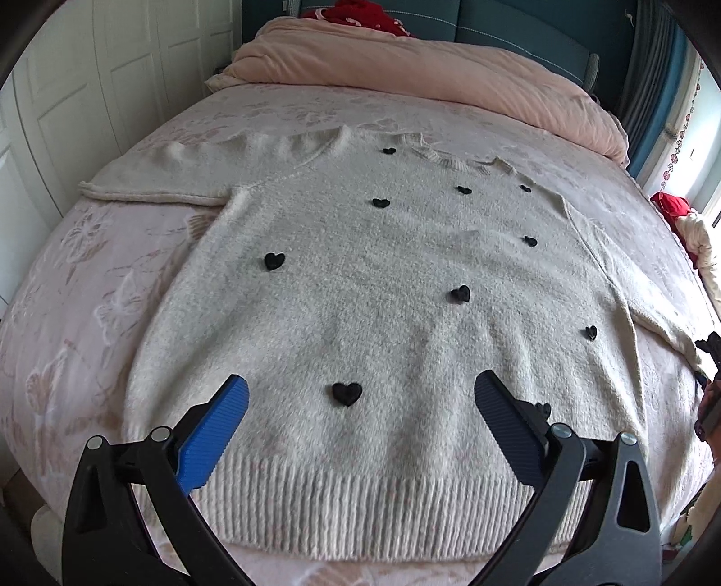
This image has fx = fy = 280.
Which one is less deep in the scene, the surface at (125, 313) or the surface at (521, 150)? Format: JSON
Answer:
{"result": "surface at (125, 313)"}
in the picture how much farther away the surface at (369, 270) is than the surface at (208, 358)
[inches] Format: JSON
Answer:
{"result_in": 2.5}
Which one is closer to the lens, the surface at (193, 152) or the surface at (454, 360), in this image? Format: JSON
Answer:
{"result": "surface at (454, 360)"}
What distance is there between the surface at (125, 313) and the surface at (521, 150)? [inches] Format: JSON
Answer:
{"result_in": 29.6}
Find the depth of the surface at (260, 343). [inches] Format: JSON
Answer:
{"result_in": 7.0}
